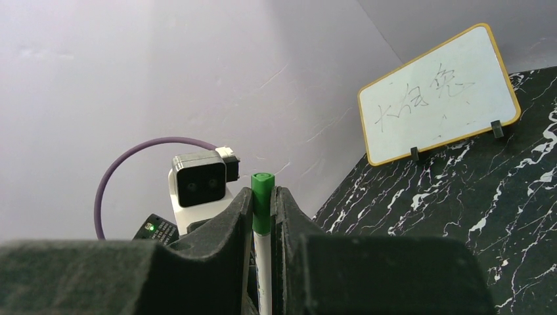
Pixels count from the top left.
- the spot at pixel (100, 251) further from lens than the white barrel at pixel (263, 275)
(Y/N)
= N
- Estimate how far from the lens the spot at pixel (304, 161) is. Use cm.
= 76.7
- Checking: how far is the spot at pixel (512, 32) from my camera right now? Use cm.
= 55.9
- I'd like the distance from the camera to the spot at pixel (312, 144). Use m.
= 0.769
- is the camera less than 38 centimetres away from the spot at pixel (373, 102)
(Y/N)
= N
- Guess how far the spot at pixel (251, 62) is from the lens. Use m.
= 0.696
